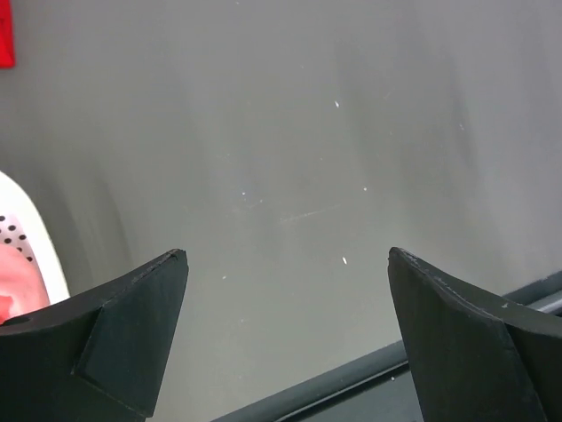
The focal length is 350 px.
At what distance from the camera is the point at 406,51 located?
44.4 centimetres

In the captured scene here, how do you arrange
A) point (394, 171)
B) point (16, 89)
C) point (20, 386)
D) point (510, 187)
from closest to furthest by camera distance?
point (20, 386) → point (16, 89) → point (394, 171) → point (510, 187)

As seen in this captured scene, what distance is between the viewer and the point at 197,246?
36.9 centimetres

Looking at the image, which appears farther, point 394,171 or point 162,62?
point 394,171

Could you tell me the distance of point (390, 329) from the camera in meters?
0.43

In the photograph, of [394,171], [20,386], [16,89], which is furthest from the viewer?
[394,171]

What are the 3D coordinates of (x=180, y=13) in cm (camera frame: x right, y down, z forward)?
(-10.8, -21.2, 37.2)

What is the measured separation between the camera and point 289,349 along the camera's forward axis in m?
0.39

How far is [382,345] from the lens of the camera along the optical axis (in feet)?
1.39

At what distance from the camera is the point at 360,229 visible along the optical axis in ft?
1.37

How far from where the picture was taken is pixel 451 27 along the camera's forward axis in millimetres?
464

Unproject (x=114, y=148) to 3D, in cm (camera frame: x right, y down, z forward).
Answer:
(-16.8, -6.3, 35.1)

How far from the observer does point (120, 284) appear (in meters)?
0.10

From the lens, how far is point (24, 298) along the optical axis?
0.29m

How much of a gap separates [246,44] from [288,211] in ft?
0.64

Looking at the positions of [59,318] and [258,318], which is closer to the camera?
[59,318]

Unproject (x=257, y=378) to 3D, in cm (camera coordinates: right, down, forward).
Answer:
(-2.7, 18.5, 38.2)

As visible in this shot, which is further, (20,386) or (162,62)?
(162,62)

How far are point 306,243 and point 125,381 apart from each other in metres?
0.32

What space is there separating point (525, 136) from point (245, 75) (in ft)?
1.34

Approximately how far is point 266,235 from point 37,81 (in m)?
0.27

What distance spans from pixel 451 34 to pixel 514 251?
0.31 meters

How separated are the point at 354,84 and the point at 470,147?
185 mm
